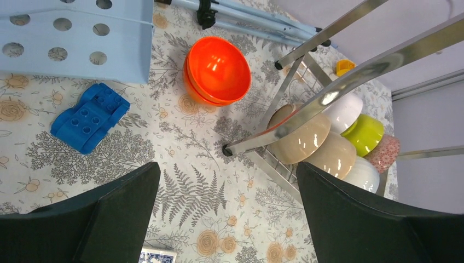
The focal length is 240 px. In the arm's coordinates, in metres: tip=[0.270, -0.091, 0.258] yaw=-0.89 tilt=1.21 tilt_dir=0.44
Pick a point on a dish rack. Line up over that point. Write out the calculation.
Dish rack: at (445, 35)
Spot straight below the gripper: (143, 183)
Offset right in the picture ≈ 0.168 m
Offset up in the picture ≈ 0.114 m
Picture right, in the arm's axes = (cos(yaw), sin(yaw)) = (cos(-0.89), sin(-0.89)) = (0.629, -0.777)
Picture up, in the arm's axes = (-sin(yaw), cos(yaw)) = (0.777, 0.629)
Move = offset right * picture right + offset up * picture up = 0.168 * (0.629, -0.777) + 0.114 * (0.777, 0.629) = (0.194, -0.059) m
New position = tip + move = (0.270, -0.091) + (0.194, -0.059) = (0.464, -0.150) m
Length of the move = sqrt(0.194^2 + (-0.059)^2) = 0.203 m
Lined up to begin with (within 0.02 m)? 0.203 >= 0.02, so no
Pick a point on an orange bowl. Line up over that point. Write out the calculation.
Orange bowl: at (218, 68)
Spot straight below the gripper: (143, 183)
Offset right in the picture ≈ 0.091 m
Offset up in the picture ≈ 0.193 m
Picture right, in the arm's axes = (cos(yaw), sin(yaw)) = (cos(-0.89), sin(-0.89)) = (0.629, -0.777)
Picture up, in the arm's axes = (-sin(yaw), cos(yaw)) = (0.777, 0.629)
Move = offset right * picture right + offset up * picture up = 0.091 * (0.629, -0.777) + 0.193 * (0.777, 0.629) = (0.207, 0.051) m
New position = tip + move = (0.270, -0.091) + (0.207, 0.051) = (0.477, -0.040) m
Length of the move = sqrt(0.207^2 + 0.051^2) = 0.213 m
Lined up to begin with (within 0.02 m)? 0.213 >= 0.02, so no
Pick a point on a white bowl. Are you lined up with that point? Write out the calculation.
White bowl: at (342, 112)
Spot straight below the gripper: (143, 183)
Offset right in the picture ≈ 0.326 m
Offset up in the picture ≈ 0.139 m
Picture right, in the arm's axes = (cos(yaw), sin(yaw)) = (cos(-0.89), sin(-0.89)) = (0.629, -0.777)
Picture up, in the arm's axes = (-sin(yaw), cos(yaw)) = (0.777, 0.629)
Move = offset right * picture right + offset up * picture up = 0.326 * (0.629, -0.777) + 0.139 * (0.777, 0.629) = (0.313, -0.166) m
New position = tip + move = (0.270, -0.091) + (0.313, -0.166) = (0.583, -0.257) m
Length of the move = sqrt(0.313^2 + (-0.166)^2) = 0.354 m
Lined up (within 0.02 m)? 0.354 >= 0.02, so no
